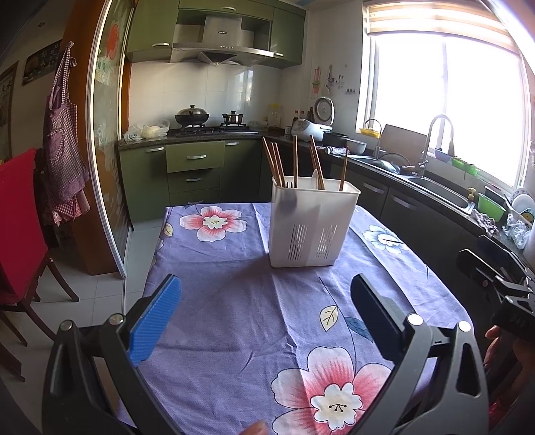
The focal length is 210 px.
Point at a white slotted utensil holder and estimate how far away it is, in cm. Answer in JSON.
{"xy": [313, 223], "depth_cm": 32.9}
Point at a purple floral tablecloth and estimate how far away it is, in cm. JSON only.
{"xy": [240, 311], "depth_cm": 28.0}
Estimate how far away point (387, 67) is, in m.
1.12
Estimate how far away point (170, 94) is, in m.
1.63
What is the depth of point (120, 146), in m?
1.22
